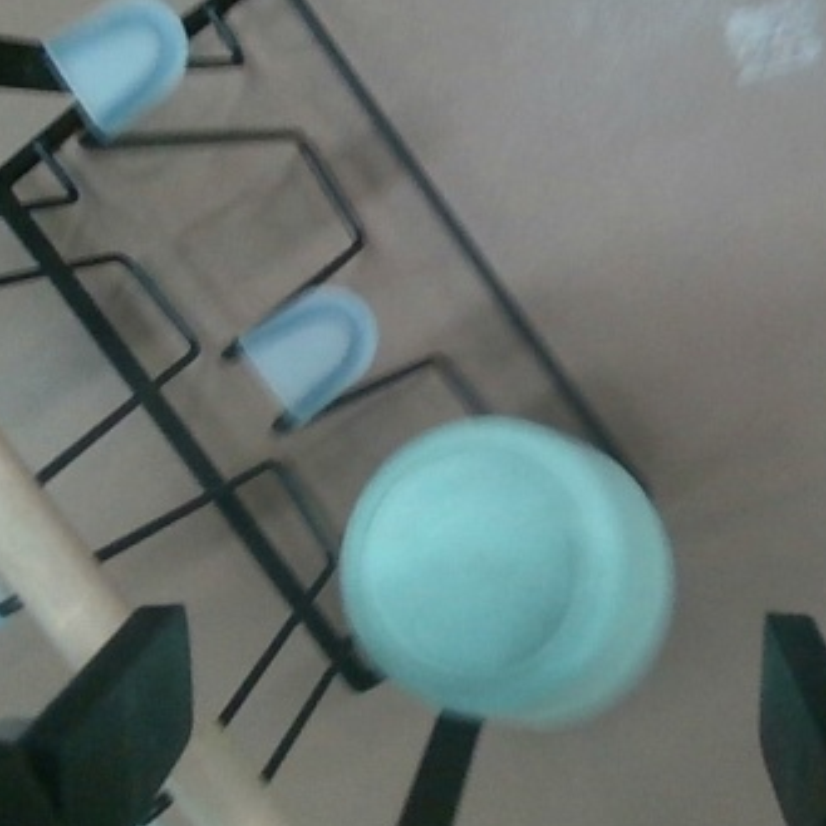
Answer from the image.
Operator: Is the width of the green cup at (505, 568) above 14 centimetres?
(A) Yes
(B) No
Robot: (B) No
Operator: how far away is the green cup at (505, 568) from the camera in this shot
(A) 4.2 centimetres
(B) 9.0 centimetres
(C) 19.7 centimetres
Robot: (C) 19.7 centimetres
